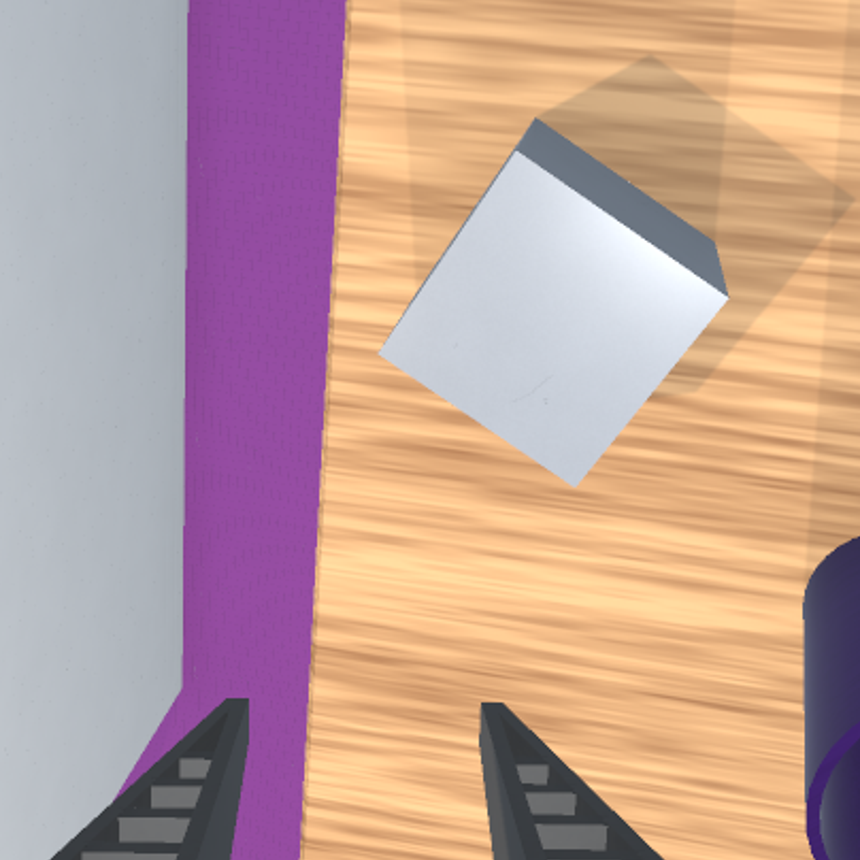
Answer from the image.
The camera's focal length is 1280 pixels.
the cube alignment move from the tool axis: Right by 42 millimeters, up by 25 millimeters.
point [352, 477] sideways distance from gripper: Left by 5 millimeters.
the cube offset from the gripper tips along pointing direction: 156 millimeters.
